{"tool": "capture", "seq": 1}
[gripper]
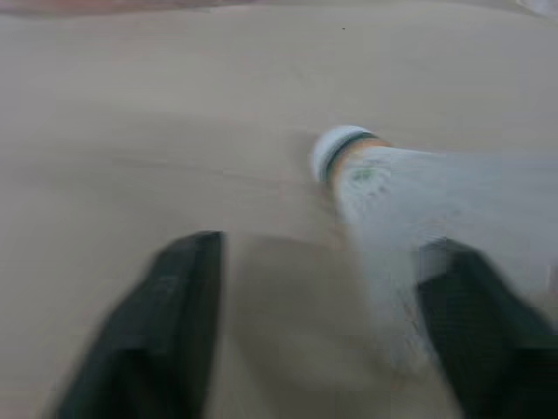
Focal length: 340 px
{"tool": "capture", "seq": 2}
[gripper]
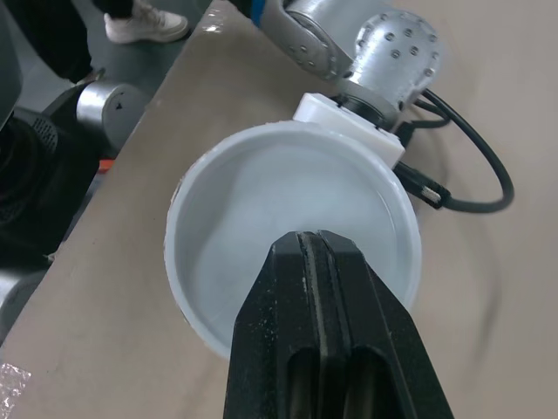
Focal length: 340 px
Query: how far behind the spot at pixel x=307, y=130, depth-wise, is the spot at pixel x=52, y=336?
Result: 4.3 inches
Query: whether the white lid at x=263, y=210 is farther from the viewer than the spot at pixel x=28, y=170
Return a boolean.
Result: false
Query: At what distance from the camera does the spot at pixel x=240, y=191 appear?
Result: 4.0 inches
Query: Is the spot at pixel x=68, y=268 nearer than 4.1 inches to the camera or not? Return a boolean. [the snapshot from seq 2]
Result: false
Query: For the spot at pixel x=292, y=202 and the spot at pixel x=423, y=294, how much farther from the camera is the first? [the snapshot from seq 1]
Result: 1.4 inches
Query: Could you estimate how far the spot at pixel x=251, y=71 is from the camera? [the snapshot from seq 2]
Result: 10.6 inches
